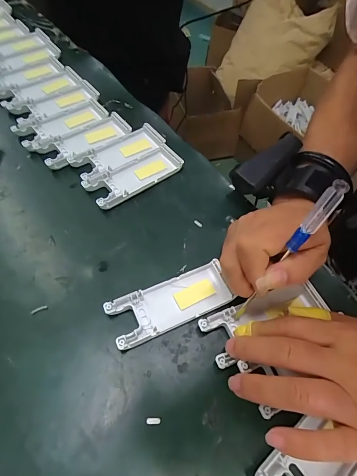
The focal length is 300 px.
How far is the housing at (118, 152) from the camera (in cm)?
33.9
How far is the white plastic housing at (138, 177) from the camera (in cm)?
32.3
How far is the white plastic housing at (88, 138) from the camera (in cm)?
34.7
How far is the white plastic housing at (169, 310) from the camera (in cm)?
25.2
